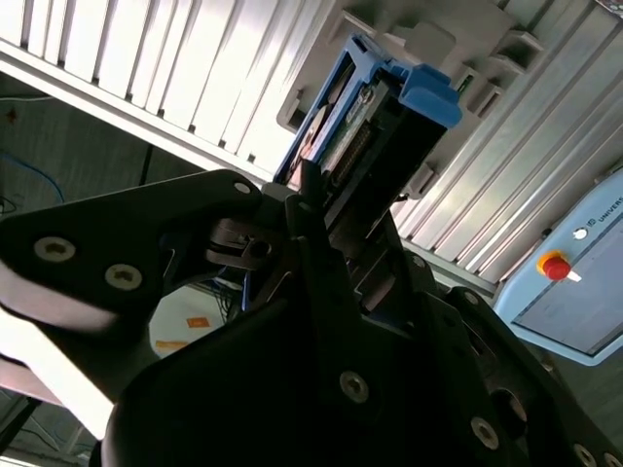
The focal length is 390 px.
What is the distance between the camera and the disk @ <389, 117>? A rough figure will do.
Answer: 12 centimeters.
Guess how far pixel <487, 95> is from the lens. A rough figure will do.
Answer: 41 centimeters.
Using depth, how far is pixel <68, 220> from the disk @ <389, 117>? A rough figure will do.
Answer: 9 centimeters.
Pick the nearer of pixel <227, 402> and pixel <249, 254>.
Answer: Pixel <227, 402>.
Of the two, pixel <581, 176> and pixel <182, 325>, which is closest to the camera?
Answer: Pixel <581, 176>.
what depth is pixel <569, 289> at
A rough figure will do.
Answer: 52 centimeters.
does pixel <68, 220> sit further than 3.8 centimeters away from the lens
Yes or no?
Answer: Yes.
